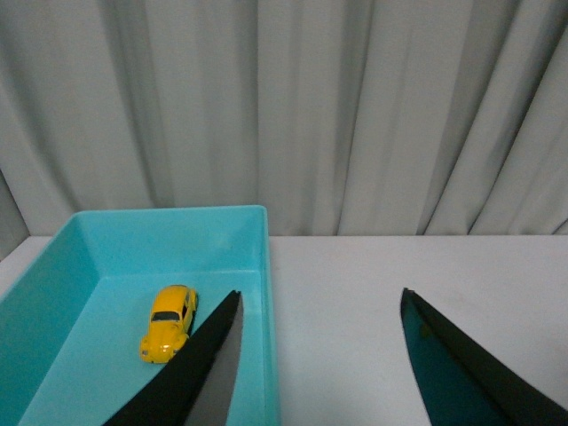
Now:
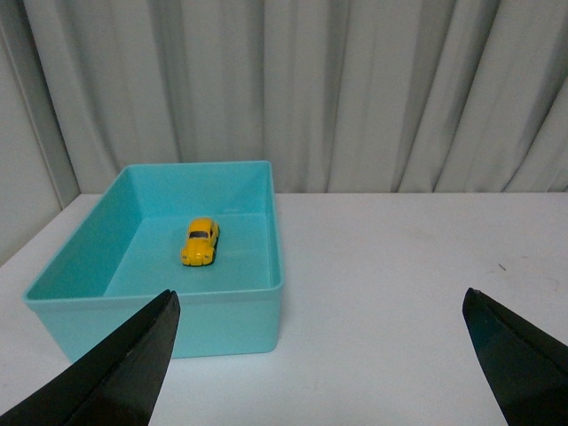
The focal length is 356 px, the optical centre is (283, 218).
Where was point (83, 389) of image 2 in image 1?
on the gripper
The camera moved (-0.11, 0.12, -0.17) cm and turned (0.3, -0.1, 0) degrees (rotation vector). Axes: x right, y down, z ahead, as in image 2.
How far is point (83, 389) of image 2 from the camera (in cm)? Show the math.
In image 1: it moves with the camera, so can't triangulate
Depth ≈ 6.4 cm
